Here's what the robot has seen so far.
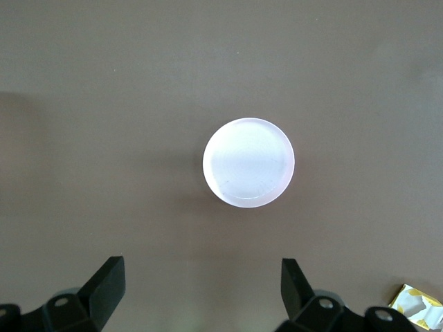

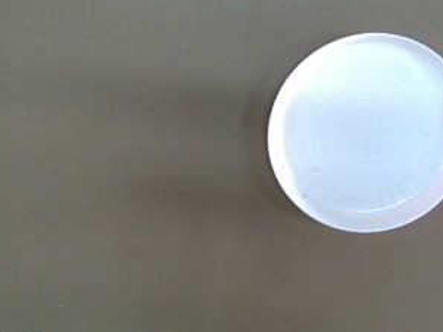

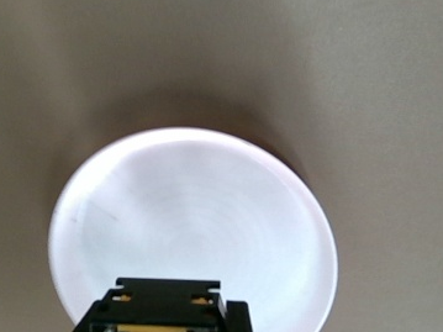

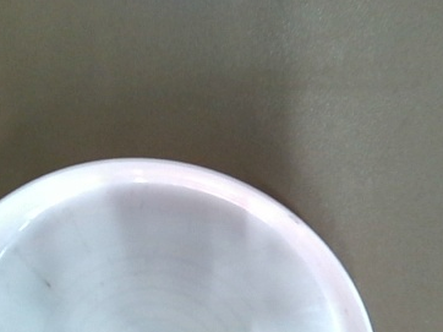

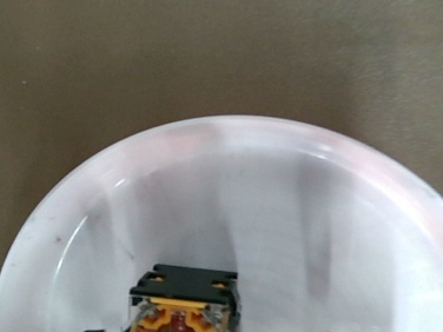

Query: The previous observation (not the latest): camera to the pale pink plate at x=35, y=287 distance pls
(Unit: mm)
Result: 197 millimetres.
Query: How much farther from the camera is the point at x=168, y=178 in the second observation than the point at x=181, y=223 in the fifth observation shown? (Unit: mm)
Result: 385 millimetres.
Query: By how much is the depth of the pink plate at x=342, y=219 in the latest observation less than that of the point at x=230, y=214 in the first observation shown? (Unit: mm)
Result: 427 millimetres.
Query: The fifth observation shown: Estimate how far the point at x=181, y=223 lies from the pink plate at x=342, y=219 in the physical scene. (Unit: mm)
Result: 58 millimetres.
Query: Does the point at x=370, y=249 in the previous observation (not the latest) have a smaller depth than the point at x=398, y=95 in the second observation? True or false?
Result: True.
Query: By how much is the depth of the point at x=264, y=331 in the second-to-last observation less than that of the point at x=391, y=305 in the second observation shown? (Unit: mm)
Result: 392 millimetres.
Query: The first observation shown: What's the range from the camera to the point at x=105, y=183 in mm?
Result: 561 millimetres.
